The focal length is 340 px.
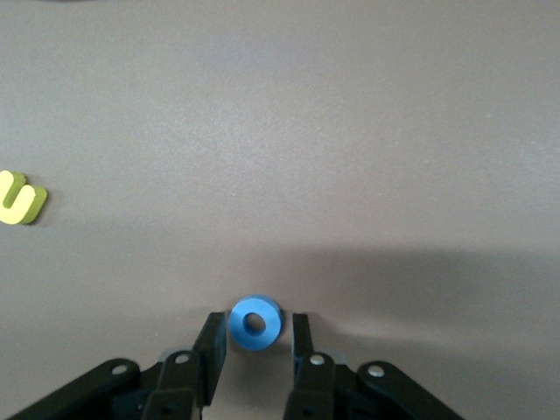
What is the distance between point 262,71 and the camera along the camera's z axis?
0.164 m

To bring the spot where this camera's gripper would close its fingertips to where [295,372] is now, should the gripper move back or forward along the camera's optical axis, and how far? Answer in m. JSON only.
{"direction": "back", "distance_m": 0.034}

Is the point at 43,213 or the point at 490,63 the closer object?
the point at 490,63

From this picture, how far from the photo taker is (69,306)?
0.588 ft

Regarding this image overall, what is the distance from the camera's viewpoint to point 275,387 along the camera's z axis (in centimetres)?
16.6

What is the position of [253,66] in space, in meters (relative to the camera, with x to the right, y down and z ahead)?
(-0.014, -0.071, 0.165)

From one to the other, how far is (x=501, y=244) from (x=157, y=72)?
7.28 inches

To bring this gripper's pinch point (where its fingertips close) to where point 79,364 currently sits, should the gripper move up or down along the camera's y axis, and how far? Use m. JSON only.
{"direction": "down", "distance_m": 0.022}

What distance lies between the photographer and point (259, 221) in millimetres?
166

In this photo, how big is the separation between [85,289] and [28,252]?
3.8 centimetres

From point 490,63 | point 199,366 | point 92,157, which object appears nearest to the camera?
point 199,366

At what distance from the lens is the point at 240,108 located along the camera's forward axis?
6.53 inches

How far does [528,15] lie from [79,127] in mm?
222

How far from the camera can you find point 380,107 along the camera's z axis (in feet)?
0.518

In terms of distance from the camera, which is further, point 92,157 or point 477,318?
point 92,157

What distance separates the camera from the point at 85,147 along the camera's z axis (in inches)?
6.93

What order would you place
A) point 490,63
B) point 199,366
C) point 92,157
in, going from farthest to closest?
point 92,157, point 490,63, point 199,366

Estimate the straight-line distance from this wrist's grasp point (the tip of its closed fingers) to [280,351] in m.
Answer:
0.013

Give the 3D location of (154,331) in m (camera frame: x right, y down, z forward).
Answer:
(-0.066, 0.062, 0.173)

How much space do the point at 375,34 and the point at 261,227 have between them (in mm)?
106

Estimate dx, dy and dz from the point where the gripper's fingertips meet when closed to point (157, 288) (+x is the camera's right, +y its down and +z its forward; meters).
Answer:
(-0.053, -0.020, 0.009)

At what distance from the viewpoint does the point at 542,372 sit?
15.2 cm

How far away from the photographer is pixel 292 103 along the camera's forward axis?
0.163m

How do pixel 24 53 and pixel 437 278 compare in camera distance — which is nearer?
pixel 437 278

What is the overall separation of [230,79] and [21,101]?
0.116m

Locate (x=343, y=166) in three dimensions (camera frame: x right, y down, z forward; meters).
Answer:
(0.029, -0.021, 0.160)

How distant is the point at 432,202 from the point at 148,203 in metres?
0.139
